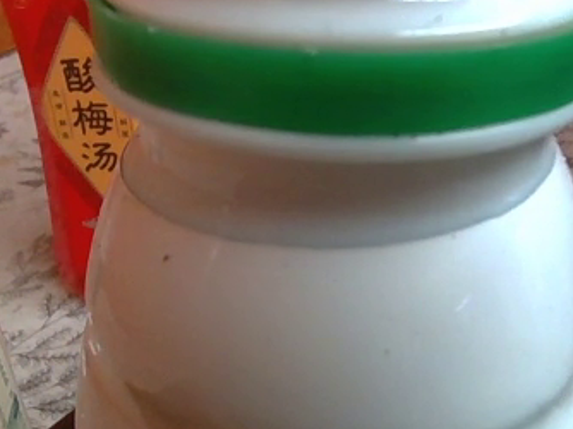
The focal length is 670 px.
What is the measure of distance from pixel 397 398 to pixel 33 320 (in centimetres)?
28.1

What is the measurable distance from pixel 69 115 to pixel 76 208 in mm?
43

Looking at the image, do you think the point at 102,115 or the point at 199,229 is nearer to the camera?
the point at 199,229

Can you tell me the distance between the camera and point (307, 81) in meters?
0.05

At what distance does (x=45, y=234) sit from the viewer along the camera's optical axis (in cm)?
36.9

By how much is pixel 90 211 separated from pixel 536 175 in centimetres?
25.1

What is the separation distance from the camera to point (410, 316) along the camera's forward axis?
5.8 cm

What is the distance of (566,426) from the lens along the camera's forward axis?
67mm

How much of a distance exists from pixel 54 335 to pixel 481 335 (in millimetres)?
272

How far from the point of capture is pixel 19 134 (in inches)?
18.84

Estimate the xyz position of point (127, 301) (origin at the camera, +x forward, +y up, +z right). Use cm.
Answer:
(6.5, -0.8, -1.5)

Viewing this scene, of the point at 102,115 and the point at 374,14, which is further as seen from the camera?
the point at 102,115

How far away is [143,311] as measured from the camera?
6.3cm

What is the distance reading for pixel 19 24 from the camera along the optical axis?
24.9cm

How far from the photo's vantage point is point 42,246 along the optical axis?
0.36 meters

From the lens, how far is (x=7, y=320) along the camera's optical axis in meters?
0.31

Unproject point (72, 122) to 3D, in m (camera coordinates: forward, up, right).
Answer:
(0.268, 0.037, -0.085)

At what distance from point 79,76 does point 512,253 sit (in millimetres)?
227

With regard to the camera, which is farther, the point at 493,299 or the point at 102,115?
the point at 102,115

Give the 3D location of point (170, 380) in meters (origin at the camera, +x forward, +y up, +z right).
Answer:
(0.062, -0.015, -0.011)
